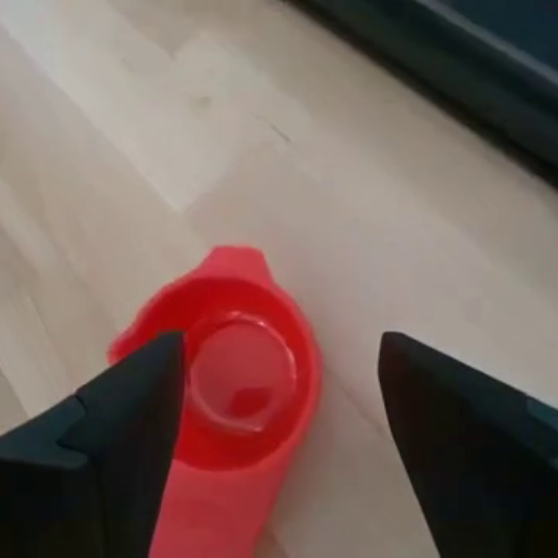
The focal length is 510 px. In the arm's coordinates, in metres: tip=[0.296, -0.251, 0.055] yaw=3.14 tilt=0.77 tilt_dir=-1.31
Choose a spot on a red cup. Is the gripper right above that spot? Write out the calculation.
Red cup: at (251, 349)
Spot straight below the gripper: (307, 397)
Offset right in the image ≈ -0.018 m
Offset up in the image ≈ 0.016 m
Image right, in the arm's axes = (cos(yaw), sin(yaw)) = (cos(3.14), sin(3.14)) = (-1.000, 0.002)
Image up, in the arm's axes = (-sin(yaw), cos(yaw)) = (-0.002, -1.000)
Move = offset right × image right + offset up × image up = -0.018 × (-1.000, 0.002) + 0.016 × (-0.002, -1.000) = (0.018, -0.016) m
Goal = tip + move = (0.296, -0.251) + (0.018, -0.016) = (0.314, -0.267) m
Distance to move = √(0.018² + (-0.016)²) = 0.024 m
Lined up (within 0.02 m)? 0.024 ≥ 0.02, so no
